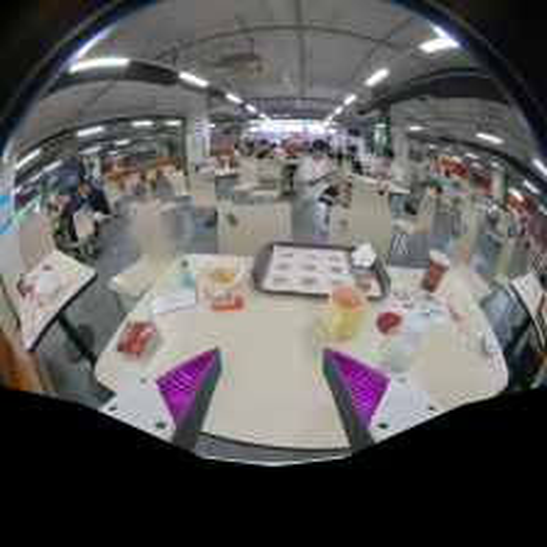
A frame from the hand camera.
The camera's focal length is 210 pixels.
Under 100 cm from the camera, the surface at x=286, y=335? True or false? true
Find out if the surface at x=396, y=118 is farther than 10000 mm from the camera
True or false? false
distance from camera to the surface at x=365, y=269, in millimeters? 689 mm
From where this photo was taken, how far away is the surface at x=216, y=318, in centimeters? 52.9 cm
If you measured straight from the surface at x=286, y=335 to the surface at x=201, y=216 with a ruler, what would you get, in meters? 3.814 m
